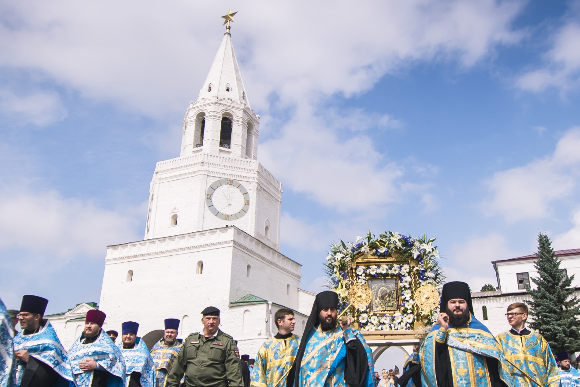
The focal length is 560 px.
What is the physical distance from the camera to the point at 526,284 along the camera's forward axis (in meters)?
41.6

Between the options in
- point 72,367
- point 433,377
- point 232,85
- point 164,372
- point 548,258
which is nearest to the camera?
point 433,377

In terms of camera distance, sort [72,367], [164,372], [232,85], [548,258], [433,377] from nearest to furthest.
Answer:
[433,377] < [72,367] < [164,372] < [548,258] < [232,85]

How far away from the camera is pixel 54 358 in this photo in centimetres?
587

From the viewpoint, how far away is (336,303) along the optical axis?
5.66 metres

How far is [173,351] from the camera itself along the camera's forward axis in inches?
387

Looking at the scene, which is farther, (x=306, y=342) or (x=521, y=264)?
(x=521, y=264)

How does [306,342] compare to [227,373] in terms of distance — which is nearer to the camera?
[306,342]

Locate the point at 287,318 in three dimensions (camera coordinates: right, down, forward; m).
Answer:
(-0.03, 1.56, 6.81)

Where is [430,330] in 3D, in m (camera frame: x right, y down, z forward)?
(1.50, 1.46, 5.76)

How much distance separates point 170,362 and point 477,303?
35.3 m

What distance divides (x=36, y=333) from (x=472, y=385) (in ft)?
15.3

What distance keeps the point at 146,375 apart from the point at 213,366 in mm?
2270

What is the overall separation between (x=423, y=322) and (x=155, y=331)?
78.3 feet

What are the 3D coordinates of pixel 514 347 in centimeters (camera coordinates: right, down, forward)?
(237, 163, 565)

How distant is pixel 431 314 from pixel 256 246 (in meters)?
24.1

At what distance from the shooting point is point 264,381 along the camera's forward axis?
6518 mm

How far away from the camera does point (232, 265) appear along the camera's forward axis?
33740mm

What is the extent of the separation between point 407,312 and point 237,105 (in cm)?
2952

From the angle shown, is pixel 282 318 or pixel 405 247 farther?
pixel 405 247

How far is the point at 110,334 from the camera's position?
8.75m

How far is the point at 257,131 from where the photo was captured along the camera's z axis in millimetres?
42202

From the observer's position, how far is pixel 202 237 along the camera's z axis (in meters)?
35.0
